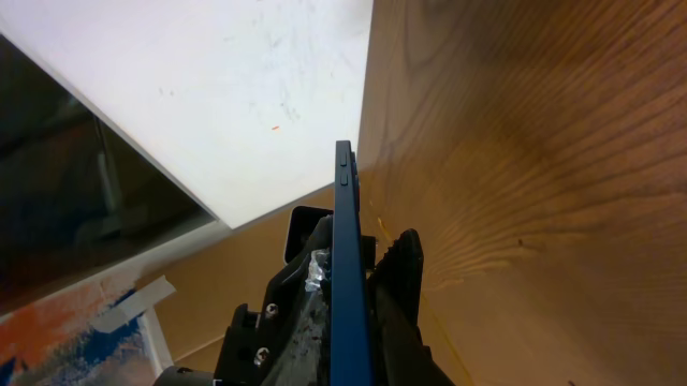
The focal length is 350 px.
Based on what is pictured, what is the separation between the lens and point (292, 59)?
0.467m

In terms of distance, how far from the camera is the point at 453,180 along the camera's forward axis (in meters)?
0.448

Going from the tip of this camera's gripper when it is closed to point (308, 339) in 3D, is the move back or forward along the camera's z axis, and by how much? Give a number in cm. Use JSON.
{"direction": "back", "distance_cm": 2.4}

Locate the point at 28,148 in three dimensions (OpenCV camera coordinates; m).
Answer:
(-0.869, -0.119, 0.961)

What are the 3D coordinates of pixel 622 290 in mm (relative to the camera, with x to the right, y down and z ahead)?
(222, 78, 271)

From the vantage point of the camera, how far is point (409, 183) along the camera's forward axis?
1.971 ft

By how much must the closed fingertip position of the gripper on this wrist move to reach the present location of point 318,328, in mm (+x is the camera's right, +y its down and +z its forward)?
(-4, -5, -20)

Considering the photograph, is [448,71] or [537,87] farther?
[448,71]

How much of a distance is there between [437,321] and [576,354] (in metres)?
0.464

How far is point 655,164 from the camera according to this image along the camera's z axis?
0.207 m

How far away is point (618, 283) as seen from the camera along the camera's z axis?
0.271 metres

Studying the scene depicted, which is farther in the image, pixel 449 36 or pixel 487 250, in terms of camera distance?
pixel 487 250

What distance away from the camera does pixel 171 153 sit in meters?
0.537

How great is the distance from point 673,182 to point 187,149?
55.7 centimetres

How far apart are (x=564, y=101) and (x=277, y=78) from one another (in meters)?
0.360

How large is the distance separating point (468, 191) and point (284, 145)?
1.174 feet

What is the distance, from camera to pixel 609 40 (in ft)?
0.661

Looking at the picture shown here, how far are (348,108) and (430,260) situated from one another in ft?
1.071

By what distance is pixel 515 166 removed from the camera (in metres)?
0.326

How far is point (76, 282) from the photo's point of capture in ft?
2.865

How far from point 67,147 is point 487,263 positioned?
110.8cm

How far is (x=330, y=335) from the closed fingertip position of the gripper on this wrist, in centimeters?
2.3

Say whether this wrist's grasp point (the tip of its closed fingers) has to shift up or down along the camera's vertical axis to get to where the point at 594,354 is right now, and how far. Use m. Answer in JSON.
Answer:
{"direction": "down", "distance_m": 0.124}

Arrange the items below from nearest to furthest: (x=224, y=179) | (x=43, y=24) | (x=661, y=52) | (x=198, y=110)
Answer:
(x=661, y=52) → (x=43, y=24) → (x=198, y=110) → (x=224, y=179)

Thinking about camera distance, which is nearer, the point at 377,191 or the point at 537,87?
the point at 537,87

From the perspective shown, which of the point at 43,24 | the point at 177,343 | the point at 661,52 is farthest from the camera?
the point at 177,343

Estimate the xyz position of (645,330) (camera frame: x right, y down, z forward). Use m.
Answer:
(0.236, 0.108, 0.267)
